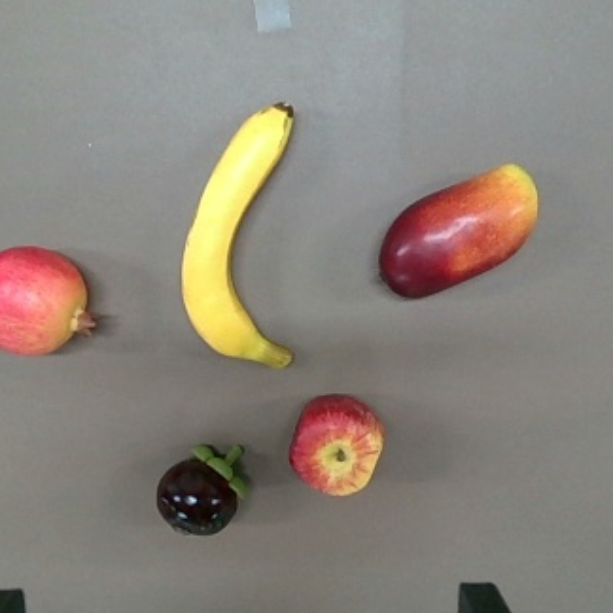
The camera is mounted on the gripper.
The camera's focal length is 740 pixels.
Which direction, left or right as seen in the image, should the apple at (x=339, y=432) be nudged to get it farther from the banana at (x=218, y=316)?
right
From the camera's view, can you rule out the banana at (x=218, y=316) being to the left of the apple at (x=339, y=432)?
no
